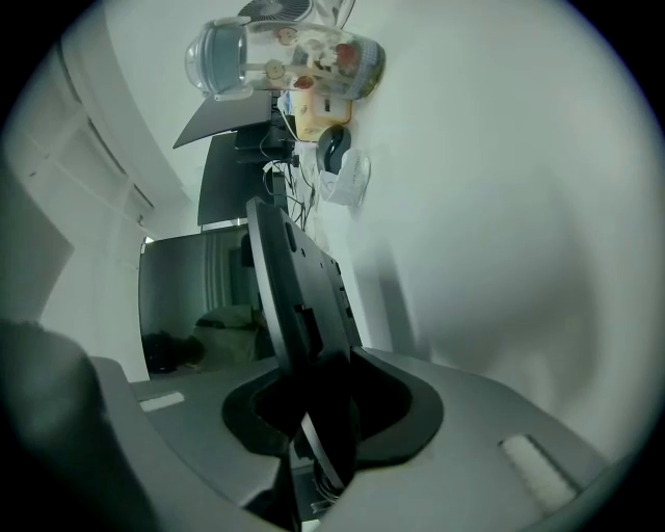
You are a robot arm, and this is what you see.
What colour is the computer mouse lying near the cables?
Black

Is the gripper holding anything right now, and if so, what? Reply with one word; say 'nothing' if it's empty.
Nothing

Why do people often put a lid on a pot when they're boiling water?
A lid traps the heat so the water boils faster.

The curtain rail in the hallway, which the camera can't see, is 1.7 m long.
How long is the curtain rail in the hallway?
1.7 m

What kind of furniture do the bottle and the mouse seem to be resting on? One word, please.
Desk

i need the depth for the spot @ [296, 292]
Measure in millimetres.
Around 80 mm.

